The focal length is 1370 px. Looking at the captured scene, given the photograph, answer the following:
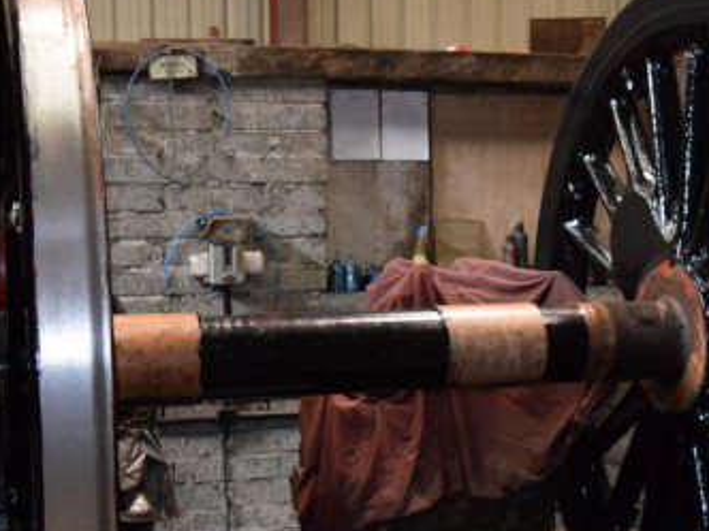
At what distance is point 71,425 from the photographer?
166 centimetres

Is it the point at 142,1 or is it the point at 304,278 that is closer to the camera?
the point at 304,278

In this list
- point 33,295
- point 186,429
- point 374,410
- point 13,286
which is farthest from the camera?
point 186,429

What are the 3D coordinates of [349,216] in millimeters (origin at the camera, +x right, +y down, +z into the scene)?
(-20, -203, 5768)

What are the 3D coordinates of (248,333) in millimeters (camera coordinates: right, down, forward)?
(-186, 122, 2447)

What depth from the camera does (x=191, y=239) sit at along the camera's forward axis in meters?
5.34

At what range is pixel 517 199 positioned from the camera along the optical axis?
6043 millimetres

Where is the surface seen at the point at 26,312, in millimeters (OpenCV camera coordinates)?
(-462, 68, 1978)

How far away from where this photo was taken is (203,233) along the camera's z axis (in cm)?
535

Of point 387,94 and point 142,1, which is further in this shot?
point 142,1

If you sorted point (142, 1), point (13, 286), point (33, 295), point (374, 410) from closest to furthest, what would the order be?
point (33, 295) < point (13, 286) < point (374, 410) < point (142, 1)

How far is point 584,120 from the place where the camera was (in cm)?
322

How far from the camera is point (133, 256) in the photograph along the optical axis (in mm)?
5276

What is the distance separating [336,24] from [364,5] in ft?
0.67

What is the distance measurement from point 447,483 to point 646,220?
735mm

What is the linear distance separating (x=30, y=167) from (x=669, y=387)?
1522 millimetres

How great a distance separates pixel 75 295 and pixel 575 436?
1.69 meters

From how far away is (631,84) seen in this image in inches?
122

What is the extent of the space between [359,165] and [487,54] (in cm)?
70

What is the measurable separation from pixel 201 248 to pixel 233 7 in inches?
93.1

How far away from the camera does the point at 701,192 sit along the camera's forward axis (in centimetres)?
286

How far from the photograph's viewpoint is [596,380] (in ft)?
8.83

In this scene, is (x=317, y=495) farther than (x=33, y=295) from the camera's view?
Yes
